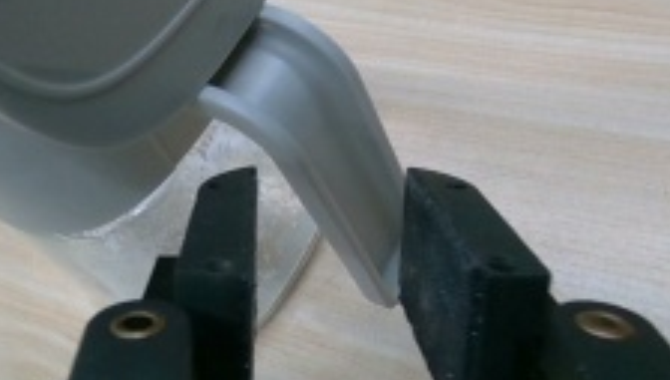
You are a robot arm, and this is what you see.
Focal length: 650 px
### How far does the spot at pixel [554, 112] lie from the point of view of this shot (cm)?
approx. 19.8 cm

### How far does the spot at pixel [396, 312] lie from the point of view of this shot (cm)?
approx. 17.4 cm

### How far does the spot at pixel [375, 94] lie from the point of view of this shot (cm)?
approx. 22.0 cm

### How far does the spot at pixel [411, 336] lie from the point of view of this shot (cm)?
approx. 16.9 cm

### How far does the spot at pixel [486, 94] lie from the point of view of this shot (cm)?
approx. 20.8 cm

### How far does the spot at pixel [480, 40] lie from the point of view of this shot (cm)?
approx. 22.1 cm

